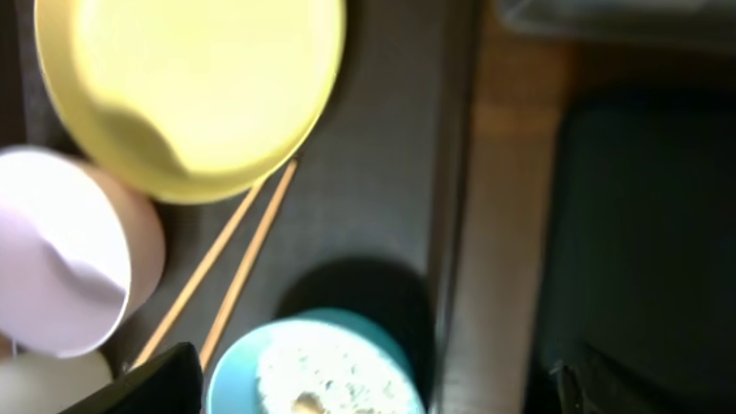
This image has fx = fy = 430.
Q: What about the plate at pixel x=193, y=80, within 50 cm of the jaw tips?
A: yes
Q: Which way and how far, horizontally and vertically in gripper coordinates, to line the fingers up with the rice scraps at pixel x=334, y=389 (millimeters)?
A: It's 23 mm left and 125 mm down in the gripper's frame.
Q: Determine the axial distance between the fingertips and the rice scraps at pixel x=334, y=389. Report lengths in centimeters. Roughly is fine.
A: 12 cm more.
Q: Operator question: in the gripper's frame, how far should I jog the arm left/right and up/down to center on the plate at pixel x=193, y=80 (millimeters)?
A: The sideways and vertical offset from the gripper's axis to the plate at pixel x=193, y=80 is 108 mm left and 44 mm up.
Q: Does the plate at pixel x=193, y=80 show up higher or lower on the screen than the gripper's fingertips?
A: In the picture, the plate at pixel x=193, y=80 appears higher than the gripper's fingertips.
